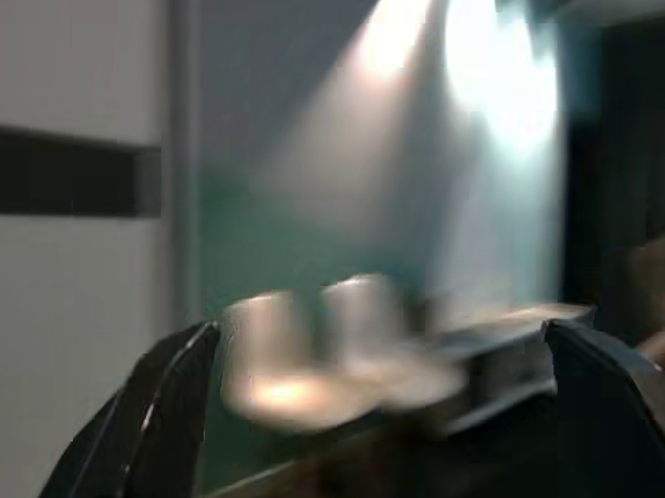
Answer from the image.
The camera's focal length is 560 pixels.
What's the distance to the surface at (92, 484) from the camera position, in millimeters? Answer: about 66 millimeters
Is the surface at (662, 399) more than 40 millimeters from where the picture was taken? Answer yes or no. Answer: yes
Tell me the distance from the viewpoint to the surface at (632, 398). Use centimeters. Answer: about 7.8 centimeters
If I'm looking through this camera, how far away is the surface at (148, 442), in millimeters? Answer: about 74 millimeters
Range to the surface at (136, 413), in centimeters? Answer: about 7.7 centimeters
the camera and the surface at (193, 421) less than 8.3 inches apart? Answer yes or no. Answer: yes
